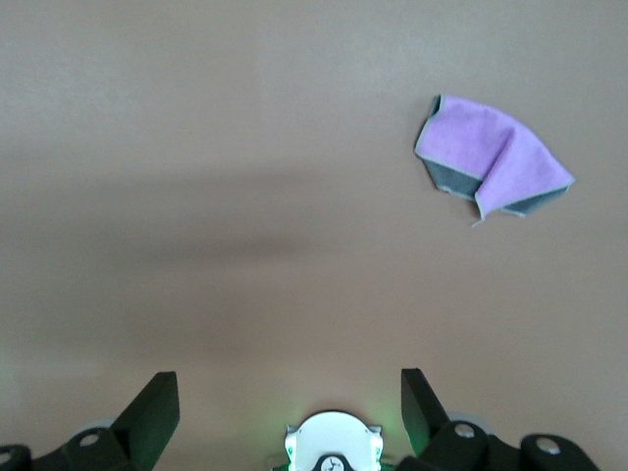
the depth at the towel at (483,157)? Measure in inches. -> 21.6
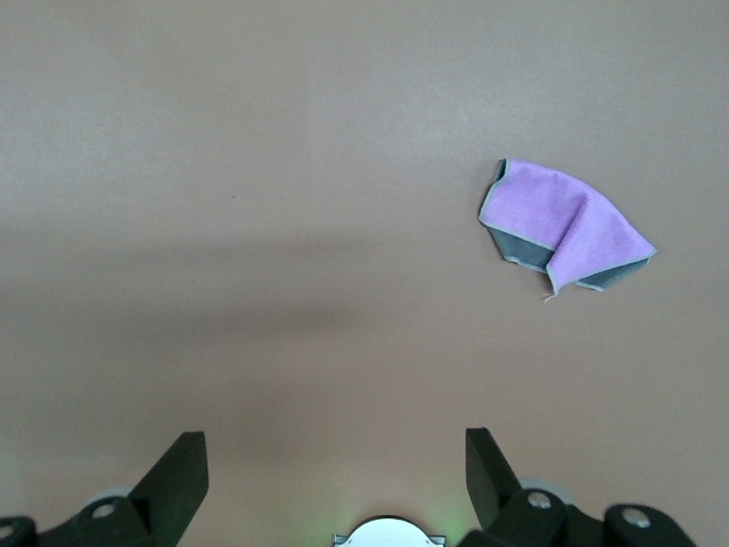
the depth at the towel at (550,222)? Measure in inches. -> 22.9
